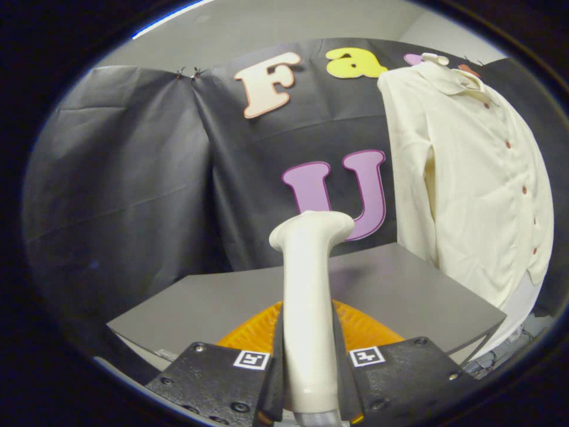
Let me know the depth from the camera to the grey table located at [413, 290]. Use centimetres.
16.3
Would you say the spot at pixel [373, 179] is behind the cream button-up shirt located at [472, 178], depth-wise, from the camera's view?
Yes
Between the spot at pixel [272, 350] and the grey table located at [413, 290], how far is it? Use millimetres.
175
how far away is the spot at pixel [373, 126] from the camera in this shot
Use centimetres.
47.2
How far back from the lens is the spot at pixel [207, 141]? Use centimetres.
56.5
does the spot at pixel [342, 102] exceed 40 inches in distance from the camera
No
